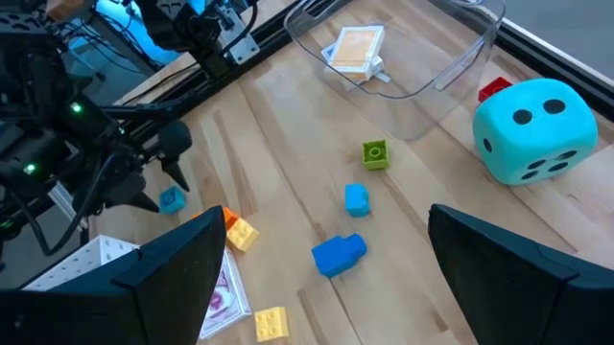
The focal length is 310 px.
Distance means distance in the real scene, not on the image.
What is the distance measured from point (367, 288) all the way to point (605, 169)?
0.912ft

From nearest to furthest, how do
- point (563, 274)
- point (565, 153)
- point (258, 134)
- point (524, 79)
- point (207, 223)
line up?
1. point (563, 274)
2. point (207, 223)
3. point (565, 153)
4. point (524, 79)
5. point (258, 134)

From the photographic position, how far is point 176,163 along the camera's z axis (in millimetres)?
452

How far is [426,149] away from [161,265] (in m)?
0.386

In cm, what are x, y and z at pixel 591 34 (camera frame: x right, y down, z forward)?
(108.3, -51.9, 117.0)

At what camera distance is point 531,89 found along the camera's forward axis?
0.994 ft

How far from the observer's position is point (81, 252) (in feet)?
1.229

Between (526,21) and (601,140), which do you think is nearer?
(601,140)

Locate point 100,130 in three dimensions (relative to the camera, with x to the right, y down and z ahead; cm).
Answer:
(-25.5, -5.0, 38.5)

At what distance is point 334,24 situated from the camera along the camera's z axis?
0.573 metres

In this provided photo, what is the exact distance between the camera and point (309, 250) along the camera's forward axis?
0.398 m

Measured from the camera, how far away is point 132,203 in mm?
451

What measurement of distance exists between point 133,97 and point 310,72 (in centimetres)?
42.9

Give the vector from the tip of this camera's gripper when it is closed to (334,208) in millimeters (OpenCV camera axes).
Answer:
(28, 31, 302)

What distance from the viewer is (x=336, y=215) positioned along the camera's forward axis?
1.333 feet

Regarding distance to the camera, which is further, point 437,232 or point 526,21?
point 526,21

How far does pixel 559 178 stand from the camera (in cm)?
33.0

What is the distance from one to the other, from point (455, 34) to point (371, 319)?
41.4 cm

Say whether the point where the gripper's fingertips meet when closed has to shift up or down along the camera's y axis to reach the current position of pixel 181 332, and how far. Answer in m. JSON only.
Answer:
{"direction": "down", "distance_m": 0.021}

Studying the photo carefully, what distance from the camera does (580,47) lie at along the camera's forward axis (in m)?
1.162

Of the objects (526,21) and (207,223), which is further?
(526,21)

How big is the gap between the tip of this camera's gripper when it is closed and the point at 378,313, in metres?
0.275

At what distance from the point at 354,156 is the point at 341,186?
0.047 m

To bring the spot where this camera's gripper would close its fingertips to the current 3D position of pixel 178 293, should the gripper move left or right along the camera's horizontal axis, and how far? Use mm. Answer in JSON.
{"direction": "left", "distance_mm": 40}

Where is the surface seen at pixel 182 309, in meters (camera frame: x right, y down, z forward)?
(-0.030, 0.033, 0.075)

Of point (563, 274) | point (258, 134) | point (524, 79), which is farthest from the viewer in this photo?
point (258, 134)

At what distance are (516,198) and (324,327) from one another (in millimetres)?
255
